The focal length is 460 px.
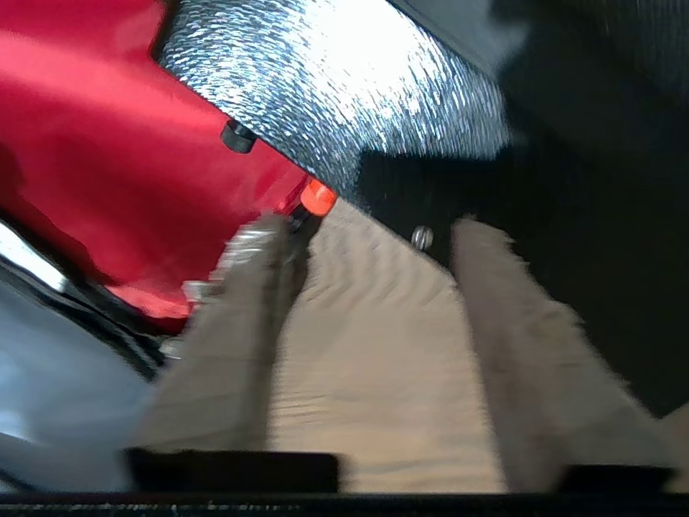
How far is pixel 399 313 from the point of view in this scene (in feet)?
1.249

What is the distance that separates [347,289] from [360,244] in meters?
0.043

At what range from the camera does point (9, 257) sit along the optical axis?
0.772 ft

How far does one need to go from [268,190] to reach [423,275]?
143mm

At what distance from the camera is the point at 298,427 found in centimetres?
46.2

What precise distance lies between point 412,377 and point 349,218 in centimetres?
15.3

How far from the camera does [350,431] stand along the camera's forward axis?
44.6 cm

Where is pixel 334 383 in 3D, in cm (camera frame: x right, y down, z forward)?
(-1.0, 11.5, 42.7)

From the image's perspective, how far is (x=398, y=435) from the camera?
1.427 ft

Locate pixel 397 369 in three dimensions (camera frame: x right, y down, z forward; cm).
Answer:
(4.6, 9.7, 40.4)

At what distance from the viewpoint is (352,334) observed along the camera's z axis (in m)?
0.401

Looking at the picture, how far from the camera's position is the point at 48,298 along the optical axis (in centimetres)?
23.4

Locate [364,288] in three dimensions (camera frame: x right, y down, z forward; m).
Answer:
(0.016, 0.024, 0.379)

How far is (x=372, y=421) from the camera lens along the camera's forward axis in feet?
1.427

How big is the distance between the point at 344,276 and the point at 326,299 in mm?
29

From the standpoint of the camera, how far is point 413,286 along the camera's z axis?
0.368m
